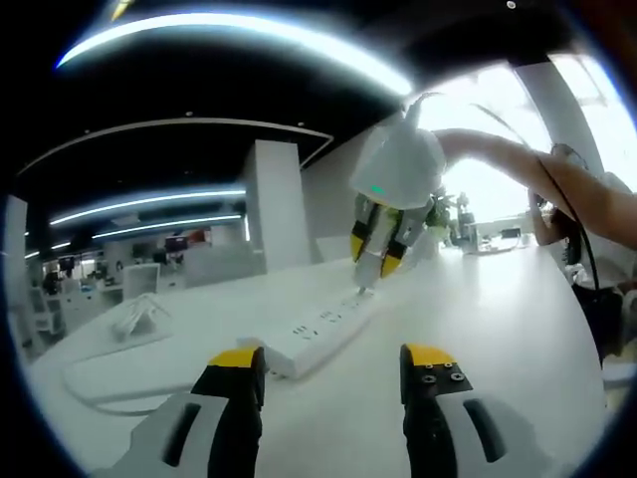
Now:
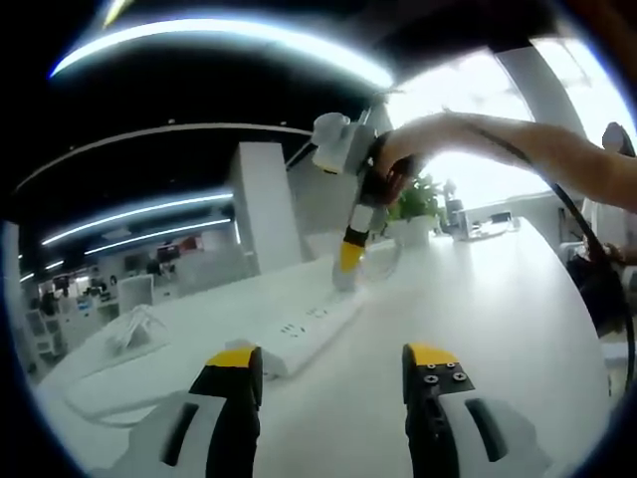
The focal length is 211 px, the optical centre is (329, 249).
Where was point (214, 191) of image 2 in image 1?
[227, 186]
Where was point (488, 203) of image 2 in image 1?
[499, 218]
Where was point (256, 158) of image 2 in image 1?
[271, 157]
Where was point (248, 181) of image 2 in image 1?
[262, 179]
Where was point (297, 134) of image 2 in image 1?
[313, 136]
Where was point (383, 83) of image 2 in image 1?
[403, 91]
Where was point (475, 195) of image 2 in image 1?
[487, 209]
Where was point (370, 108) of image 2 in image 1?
[388, 115]
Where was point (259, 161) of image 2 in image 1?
[274, 160]
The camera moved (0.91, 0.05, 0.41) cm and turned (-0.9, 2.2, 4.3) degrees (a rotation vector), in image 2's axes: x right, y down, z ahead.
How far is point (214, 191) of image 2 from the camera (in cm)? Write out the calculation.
In image 1: (227, 186)
Lens distortion: too large to triangulate
Estimated depth ~ 341.3 cm
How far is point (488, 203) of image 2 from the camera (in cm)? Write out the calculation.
In image 1: (499, 218)
Lens distortion: too large to triangulate
Estimated depth ~ 155.2 cm
